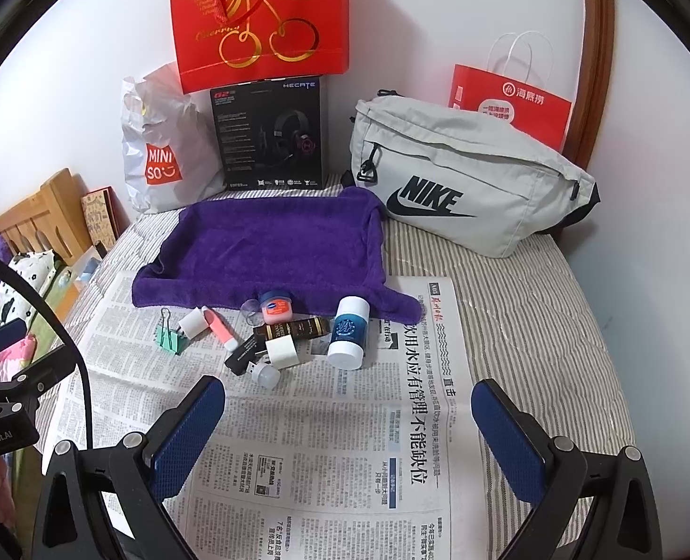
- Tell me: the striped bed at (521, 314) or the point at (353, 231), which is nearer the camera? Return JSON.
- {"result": "striped bed at (521, 314)"}
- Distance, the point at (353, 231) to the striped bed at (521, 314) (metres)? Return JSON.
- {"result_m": 0.281}
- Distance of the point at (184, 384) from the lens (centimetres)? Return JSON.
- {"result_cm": 27.0}
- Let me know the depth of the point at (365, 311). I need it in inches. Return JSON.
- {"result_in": 12.4}
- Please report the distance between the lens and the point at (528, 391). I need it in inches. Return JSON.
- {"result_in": 10.4}
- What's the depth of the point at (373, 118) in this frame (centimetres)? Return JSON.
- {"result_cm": 40.5}
